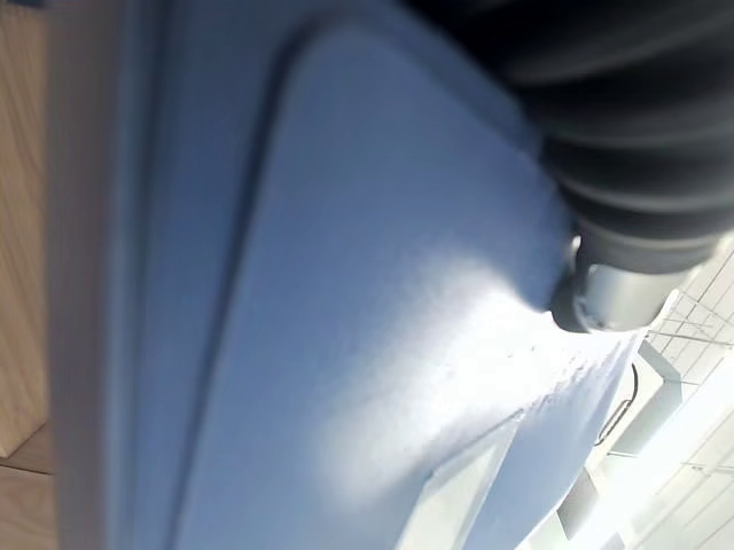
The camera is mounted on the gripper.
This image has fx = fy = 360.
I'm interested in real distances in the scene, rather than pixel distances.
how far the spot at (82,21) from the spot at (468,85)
5.8 centimeters

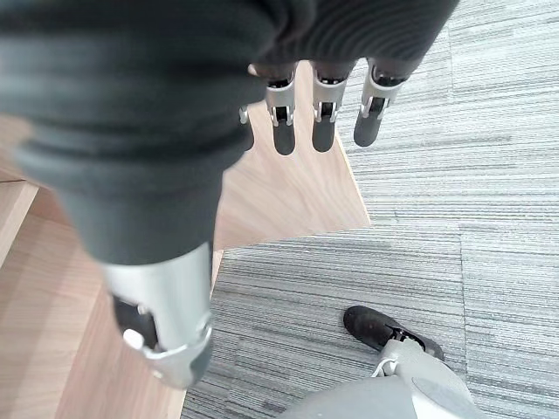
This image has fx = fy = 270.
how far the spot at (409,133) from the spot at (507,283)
34.2 centimeters

